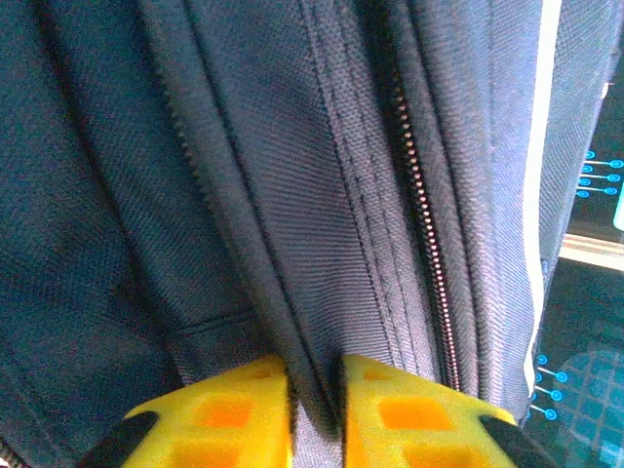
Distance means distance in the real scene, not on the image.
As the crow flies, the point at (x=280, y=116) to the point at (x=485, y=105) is 4.2cm.
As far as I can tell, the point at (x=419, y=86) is 7.1cm from the camera.
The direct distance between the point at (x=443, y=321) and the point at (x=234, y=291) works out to 5.3cm.
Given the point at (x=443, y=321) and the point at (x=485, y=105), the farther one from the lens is the point at (x=443, y=321).
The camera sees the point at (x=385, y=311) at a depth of 9.5cm.
